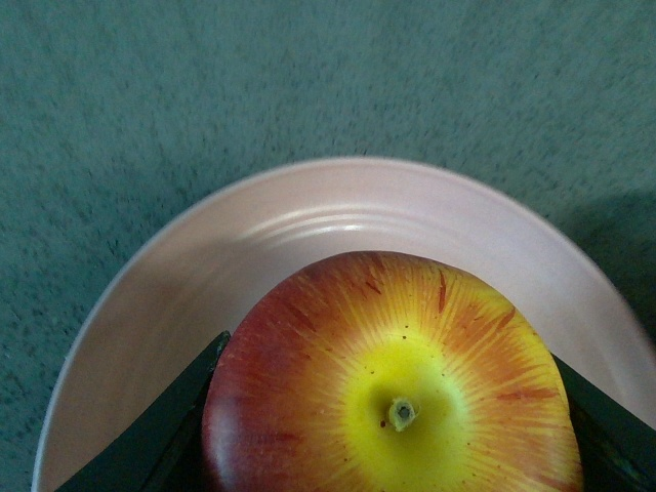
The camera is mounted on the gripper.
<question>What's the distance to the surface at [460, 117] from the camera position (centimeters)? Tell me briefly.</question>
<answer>Along the camera's viewing axis, the surface at [460, 117] is 23.1 centimeters out.</answer>
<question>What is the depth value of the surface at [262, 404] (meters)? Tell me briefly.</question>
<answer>The distance between the lens and the surface at [262, 404] is 0.065 meters.</answer>
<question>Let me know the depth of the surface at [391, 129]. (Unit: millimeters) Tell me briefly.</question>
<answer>Relative to the camera, the surface at [391, 129] sits at a depth of 224 millimeters.</answer>
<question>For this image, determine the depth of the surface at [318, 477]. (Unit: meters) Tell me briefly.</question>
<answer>Relative to the camera, the surface at [318, 477] sits at a depth of 0.061 meters.</answer>
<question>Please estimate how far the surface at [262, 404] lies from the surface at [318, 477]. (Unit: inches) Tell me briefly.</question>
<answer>The estimated distance from the surface at [318, 477] to the surface at [262, 404] is 0.5 inches.</answer>
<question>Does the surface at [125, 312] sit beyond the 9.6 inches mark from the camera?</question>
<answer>no</answer>
